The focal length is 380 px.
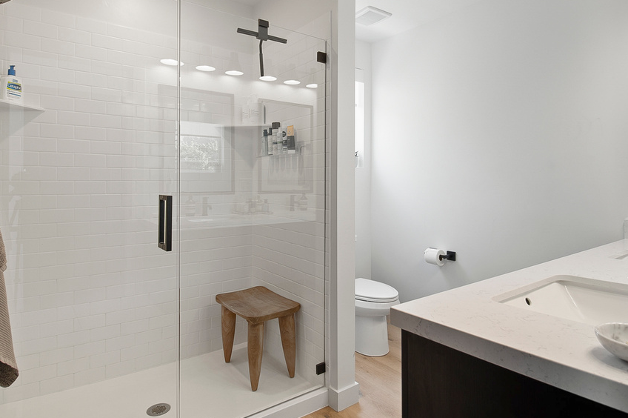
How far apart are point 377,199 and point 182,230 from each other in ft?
7.23

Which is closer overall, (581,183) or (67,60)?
(67,60)

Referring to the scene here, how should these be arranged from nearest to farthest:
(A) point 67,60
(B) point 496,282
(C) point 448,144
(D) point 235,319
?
(B) point 496,282
(A) point 67,60
(D) point 235,319
(C) point 448,144

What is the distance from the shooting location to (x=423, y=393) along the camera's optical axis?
898mm

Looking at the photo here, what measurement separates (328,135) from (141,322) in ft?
4.49

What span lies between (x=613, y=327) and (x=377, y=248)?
9.83 ft

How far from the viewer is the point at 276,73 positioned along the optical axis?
2.09 m

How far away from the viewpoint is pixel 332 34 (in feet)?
6.94

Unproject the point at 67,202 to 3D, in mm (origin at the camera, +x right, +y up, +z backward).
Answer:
(-1170, 33, -1886)

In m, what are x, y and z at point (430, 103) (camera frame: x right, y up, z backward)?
(0.98, 0.88, -3.12)

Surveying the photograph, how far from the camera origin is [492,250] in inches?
108

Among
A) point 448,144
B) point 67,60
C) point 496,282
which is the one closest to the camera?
point 496,282

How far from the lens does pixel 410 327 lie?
0.90 metres

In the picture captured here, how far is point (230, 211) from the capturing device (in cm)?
200

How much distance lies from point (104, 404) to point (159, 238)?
778 millimetres

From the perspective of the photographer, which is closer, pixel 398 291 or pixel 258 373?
pixel 258 373

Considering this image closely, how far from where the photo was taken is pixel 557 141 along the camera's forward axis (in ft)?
7.77

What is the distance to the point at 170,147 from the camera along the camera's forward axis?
1.83 m

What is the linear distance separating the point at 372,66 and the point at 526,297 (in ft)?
9.83

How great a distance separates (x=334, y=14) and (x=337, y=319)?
1.69 meters

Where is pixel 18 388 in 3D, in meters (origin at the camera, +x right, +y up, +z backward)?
(-1.21, -0.73, -1.67)

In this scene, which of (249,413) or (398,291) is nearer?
(249,413)

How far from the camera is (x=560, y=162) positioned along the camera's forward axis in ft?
7.75
